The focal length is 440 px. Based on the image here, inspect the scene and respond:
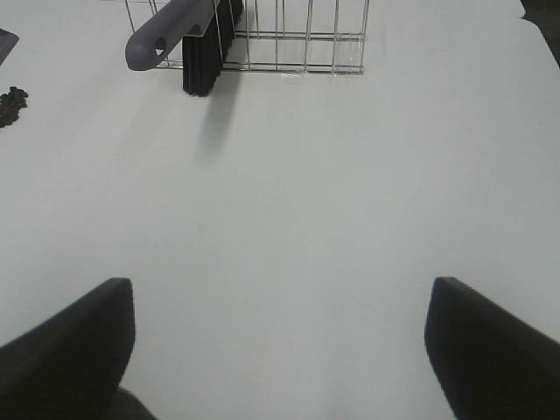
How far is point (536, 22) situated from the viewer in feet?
2.104

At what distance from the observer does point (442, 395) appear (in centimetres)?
31.9

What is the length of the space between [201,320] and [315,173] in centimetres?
19.1

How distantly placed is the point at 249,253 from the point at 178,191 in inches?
4.23

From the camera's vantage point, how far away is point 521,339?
8.5 centimetres

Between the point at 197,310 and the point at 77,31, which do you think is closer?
the point at 197,310

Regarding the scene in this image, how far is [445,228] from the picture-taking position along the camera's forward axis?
413 millimetres

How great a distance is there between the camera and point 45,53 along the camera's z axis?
2.014ft

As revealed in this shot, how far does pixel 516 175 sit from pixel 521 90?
0.149m

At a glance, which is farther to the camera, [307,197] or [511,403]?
[307,197]

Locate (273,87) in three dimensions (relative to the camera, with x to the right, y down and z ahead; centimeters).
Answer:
(-0.8, -13.7, 55.9)

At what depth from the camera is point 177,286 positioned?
381 mm

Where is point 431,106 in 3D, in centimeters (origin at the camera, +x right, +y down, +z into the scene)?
(18.2, -10.6, 52.7)

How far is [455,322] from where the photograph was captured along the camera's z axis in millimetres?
104

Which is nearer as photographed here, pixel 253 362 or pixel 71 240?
pixel 253 362

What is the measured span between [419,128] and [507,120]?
0.103 metres

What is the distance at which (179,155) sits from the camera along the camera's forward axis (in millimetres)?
483

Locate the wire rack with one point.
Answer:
[297,40]
